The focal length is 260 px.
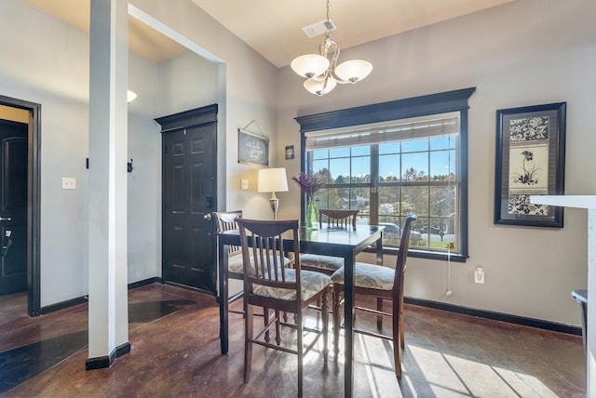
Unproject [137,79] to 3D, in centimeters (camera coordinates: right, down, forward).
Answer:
(-206, -154, 338)

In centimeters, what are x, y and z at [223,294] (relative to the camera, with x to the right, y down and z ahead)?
(-55, 71, 195)

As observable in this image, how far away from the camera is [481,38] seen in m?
2.54

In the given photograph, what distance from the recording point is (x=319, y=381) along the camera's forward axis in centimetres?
166

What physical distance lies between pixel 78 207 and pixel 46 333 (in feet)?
4.11

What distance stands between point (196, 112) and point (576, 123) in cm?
374

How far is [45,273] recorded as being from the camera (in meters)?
2.61

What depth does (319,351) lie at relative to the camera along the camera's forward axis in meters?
1.98

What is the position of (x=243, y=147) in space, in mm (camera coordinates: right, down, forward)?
(-638, -605, 3082)

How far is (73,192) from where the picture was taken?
2.83 meters

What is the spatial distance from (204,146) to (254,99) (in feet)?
2.81

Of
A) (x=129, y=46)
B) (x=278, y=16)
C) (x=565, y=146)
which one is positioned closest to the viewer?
(x=565, y=146)

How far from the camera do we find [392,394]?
5.14 feet

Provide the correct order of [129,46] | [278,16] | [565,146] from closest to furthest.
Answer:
1. [565,146]
2. [278,16]
3. [129,46]

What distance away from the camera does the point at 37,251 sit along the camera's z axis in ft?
8.40

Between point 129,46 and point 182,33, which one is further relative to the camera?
point 129,46

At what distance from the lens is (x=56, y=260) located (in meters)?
2.70

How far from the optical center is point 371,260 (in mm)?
3135

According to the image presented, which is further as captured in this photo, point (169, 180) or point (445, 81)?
point (169, 180)

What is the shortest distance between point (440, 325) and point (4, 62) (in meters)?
4.58

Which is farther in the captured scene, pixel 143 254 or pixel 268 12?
pixel 143 254

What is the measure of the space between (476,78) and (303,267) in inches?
97.9

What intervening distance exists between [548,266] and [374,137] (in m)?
2.00
